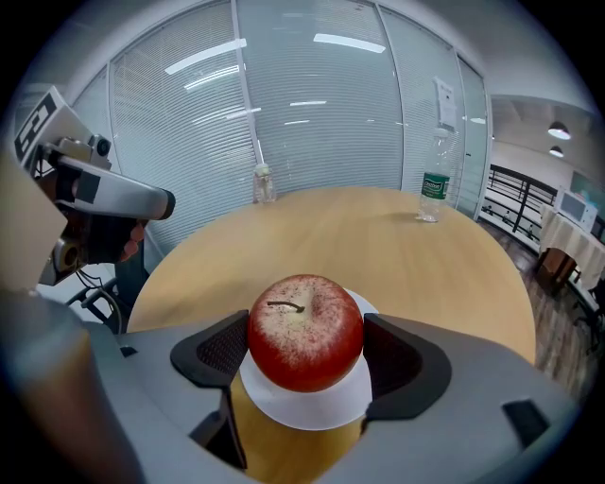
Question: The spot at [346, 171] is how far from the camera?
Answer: The depth is 35.7 inches.

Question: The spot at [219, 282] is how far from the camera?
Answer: The depth is 9.3 inches.

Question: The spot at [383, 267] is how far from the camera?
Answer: The depth is 8.2 inches.

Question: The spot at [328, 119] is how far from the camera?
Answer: The depth is 28.3 inches.

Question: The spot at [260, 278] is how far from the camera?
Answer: The depth is 9.1 inches.

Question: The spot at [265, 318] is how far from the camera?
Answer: The depth is 2.7 inches.

